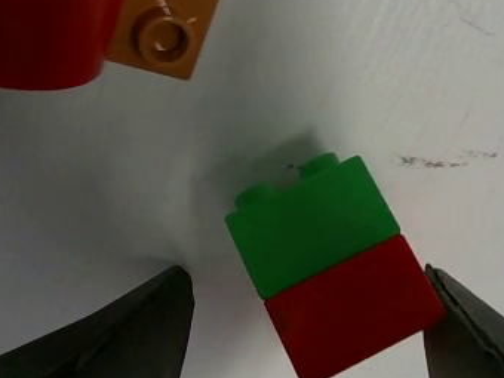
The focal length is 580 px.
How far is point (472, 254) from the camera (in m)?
0.20
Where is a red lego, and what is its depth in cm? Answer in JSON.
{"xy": [369, 301], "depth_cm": 12.0}
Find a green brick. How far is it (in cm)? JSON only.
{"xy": [291, 233], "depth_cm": 12.1}
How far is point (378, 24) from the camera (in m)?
0.13
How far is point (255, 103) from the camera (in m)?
0.13
